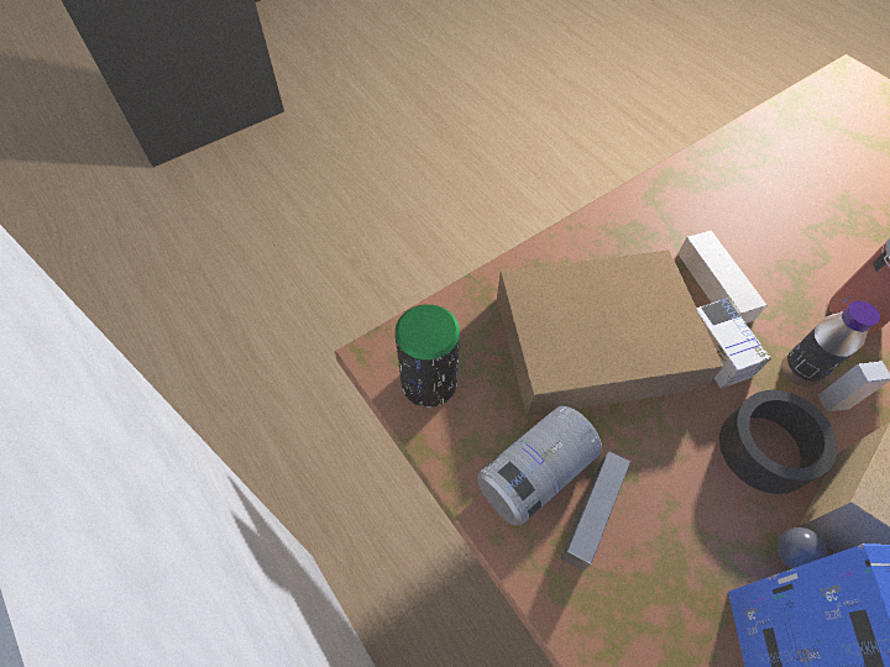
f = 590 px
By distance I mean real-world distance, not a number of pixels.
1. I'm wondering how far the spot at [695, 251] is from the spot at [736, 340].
14.3 cm.
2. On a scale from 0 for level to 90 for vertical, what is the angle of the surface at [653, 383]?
89°.
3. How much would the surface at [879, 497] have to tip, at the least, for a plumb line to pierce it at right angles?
0°.
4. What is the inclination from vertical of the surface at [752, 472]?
0°.
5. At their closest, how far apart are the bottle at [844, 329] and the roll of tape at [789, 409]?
5.0 cm.
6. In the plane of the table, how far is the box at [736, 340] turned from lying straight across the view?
70°.
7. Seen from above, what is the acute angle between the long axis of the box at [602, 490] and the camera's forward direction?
28°.
